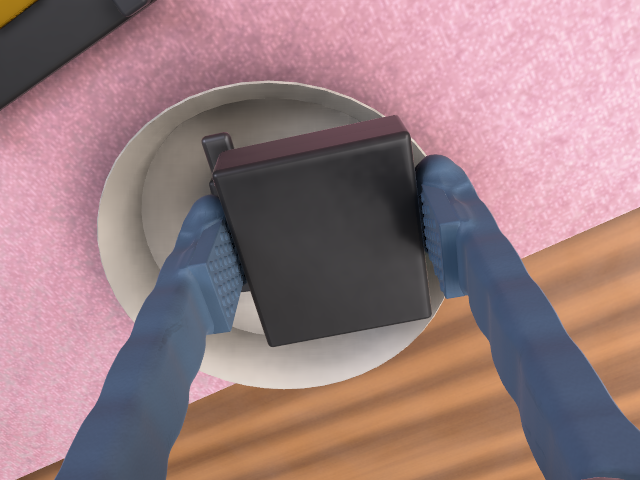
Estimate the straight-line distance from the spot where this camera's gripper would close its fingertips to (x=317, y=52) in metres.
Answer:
0.081

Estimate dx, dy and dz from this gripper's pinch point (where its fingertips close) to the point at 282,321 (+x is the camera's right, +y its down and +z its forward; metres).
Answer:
(-0.016, 0.035, 0.002)

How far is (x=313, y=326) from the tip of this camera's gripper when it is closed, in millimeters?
38

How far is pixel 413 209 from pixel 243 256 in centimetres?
5.6

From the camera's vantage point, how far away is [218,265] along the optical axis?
0.150 metres

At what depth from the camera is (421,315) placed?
0.180 meters

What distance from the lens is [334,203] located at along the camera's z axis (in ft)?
0.515

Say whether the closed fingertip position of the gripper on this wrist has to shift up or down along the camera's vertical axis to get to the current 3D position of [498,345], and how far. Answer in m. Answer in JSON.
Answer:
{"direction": "down", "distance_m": 0.029}

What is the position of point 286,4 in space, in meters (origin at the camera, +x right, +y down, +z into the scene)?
(-0.013, -0.094, 0.205)

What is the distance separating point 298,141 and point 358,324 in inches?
2.65

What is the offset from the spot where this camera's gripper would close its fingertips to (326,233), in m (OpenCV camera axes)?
(0.000, 0.005, -0.015)

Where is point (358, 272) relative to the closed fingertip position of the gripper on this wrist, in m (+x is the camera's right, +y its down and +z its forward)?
(0.010, 0.017, -0.007)

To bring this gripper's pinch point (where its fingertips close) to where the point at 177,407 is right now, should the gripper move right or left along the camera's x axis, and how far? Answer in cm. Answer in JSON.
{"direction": "left", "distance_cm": 3.6}

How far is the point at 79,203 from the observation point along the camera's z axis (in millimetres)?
250

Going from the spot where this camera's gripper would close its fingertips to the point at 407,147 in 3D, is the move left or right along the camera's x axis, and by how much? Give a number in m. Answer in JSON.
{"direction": "right", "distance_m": 0.023}

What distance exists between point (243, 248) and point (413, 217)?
0.179 feet

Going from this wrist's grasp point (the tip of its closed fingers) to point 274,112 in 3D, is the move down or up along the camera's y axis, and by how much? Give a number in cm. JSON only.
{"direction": "up", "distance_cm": 4.9}

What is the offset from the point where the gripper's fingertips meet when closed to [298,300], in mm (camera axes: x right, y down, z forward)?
(-10, 27, -2)

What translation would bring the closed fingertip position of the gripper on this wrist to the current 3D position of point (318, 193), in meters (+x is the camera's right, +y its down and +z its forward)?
(-0.003, -0.007, -0.021)

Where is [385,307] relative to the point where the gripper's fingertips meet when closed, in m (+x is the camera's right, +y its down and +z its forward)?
(0.020, 0.030, 0.001)
